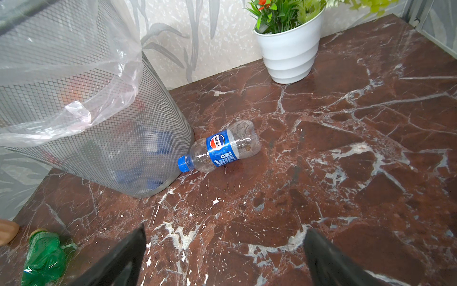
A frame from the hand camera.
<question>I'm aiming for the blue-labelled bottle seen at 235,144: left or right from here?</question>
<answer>Hmm, right.</answer>
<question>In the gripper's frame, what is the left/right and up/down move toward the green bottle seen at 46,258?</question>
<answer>Move the gripper 33.7 centimetres to the left and 23.6 centimetres down.</answer>
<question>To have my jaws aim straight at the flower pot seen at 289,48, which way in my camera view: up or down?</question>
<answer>Shift up.</answer>
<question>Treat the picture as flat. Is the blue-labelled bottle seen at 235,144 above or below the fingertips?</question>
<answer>The blue-labelled bottle seen at 235,144 appears above the fingertips in the picture.</answer>
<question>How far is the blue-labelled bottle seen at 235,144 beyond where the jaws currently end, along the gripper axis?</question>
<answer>The blue-labelled bottle seen at 235,144 is 17.7 centimetres ahead.</answer>
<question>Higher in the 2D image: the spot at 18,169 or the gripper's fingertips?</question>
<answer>In the 2D image, the spot at 18,169 appears higher than the gripper's fingertips.</answer>
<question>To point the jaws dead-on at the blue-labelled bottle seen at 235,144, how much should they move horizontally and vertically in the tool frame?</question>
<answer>To line the gripper up with the blue-labelled bottle seen at 235,144 in its own frame, it should move 2.5 centimetres to the right and 3.3 centimetres down.</answer>
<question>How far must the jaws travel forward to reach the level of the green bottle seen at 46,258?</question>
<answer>Close to 12.5 centimetres.</answer>
